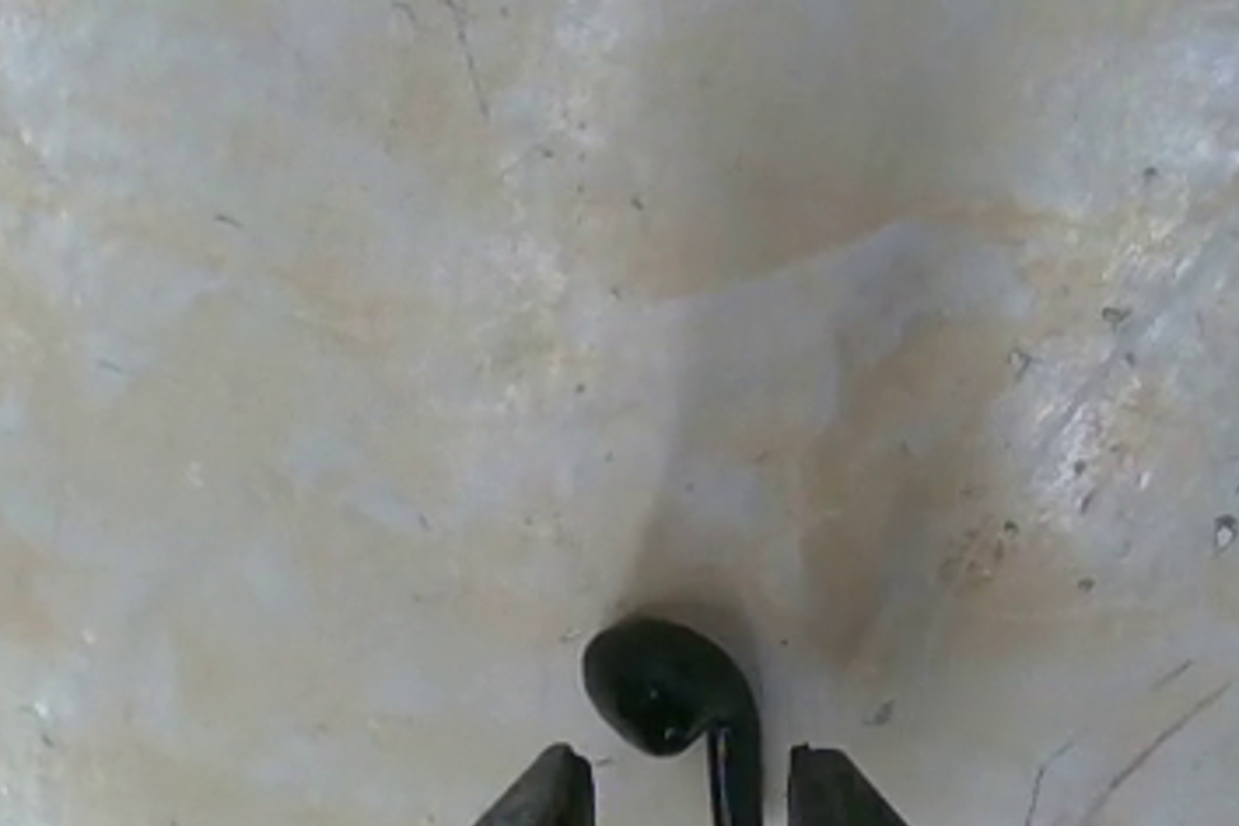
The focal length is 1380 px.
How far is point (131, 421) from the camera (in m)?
0.15
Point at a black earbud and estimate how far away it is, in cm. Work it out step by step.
Location: (666, 680)
Edge pixels: (660, 755), (743, 679)
Apparent span = √((743 − 660)² + (755 − 679)²) = 113 px
Physical span ≈ 1.2 cm
Distance from the camera = focal length × physical span / apparent span = 1380 × 1.2 / 113 = 14.7 cm
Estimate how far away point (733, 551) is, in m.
0.15
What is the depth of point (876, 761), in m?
0.16
